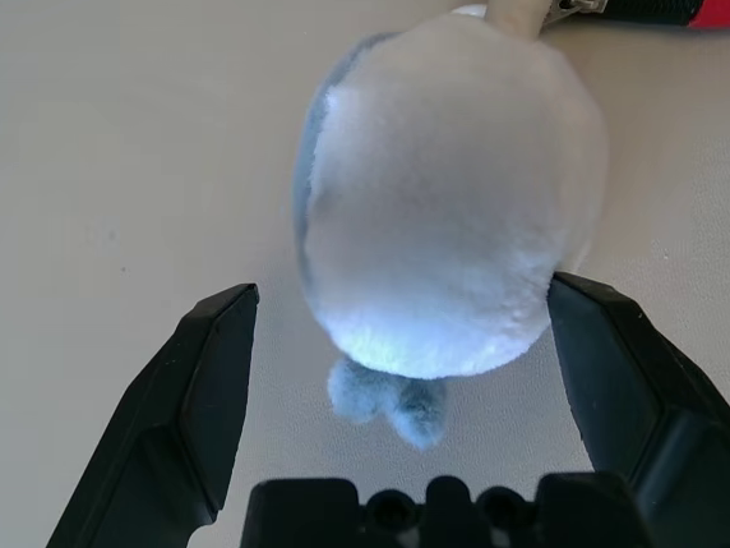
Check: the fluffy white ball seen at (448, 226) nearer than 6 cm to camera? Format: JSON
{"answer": false}
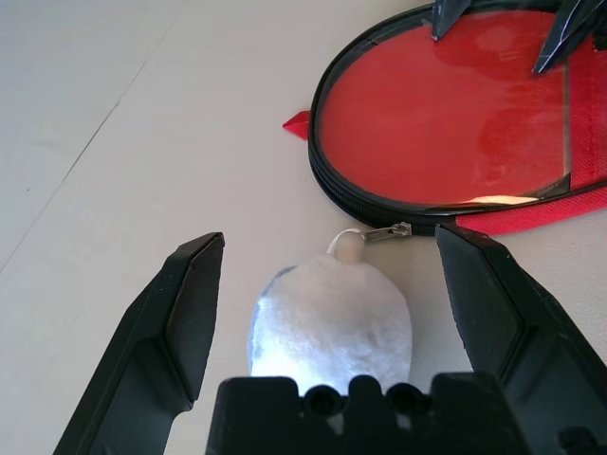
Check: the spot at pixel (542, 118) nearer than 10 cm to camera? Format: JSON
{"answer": false}
